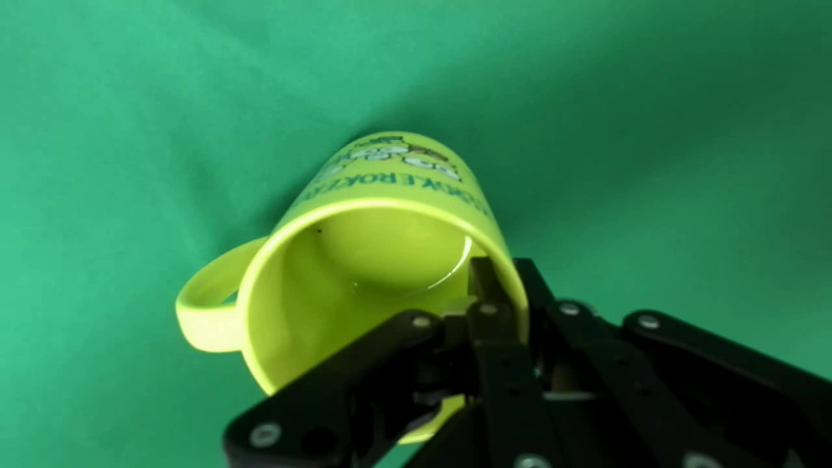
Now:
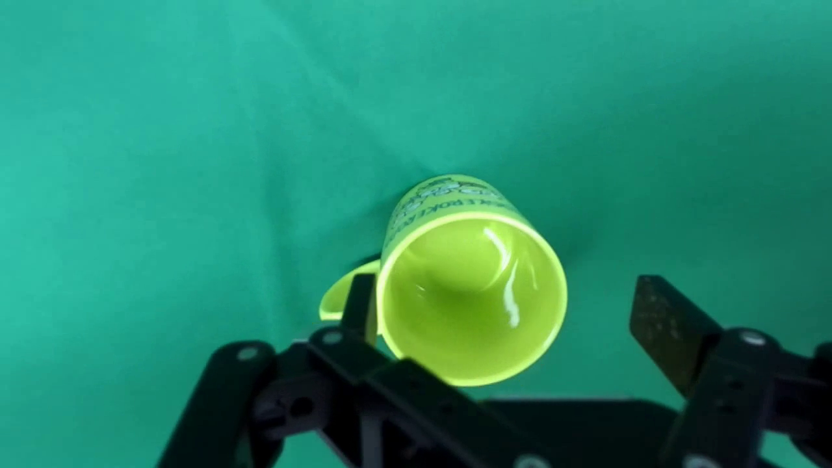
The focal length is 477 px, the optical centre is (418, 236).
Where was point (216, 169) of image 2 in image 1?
[129, 188]
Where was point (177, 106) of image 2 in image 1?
[55, 121]
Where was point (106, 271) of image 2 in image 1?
[43, 333]
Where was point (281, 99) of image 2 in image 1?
[178, 83]
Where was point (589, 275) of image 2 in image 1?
[610, 214]
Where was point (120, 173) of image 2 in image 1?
[17, 218]
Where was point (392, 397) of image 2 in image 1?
on the gripper
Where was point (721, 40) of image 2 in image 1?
out of view
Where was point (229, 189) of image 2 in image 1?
[152, 209]
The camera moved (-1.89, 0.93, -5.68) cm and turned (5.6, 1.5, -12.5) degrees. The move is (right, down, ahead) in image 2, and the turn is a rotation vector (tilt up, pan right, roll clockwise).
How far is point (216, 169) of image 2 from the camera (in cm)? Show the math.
Same point in image 1: (129, 188)
Lens distortion: small
Corrected for the turn = (129, 188) rotated by (-5.6, -1.5, 12.5) degrees = (128, 171)
Disparity in x = 128 - 216 = -88 px
Pixels from centre = 128 - 418 = -290 px
Depth = (focal length × move right - pixels from centre × move ahead) / disparity = (477 × (-1.89) - (-290) × (-5.68)) / (-88) = (-901.53 - 1647.2) / (-88) = -2548.73 / (-88) = 29.0 cm
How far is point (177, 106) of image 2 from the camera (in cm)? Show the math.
Same point in image 1: (55, 121)
Lens distortion: small
Corrected for the turn = (55, 121) rotated by (-5.6, -1.5, 12.5) degrees = (73, 91)
Disparity in x = 73 - 177 = -104 px
Pixels from centre = 73 - 418 = -345 px
Depth = (focal length × move right - pixels from centre × move ahead) / disparity = (477 × (-1.89) - (-345) × (-5.68)) / (-104) = (-901.53 - 1959.6) / (-104) = -2861.13 / (-104) = 27.5 cm
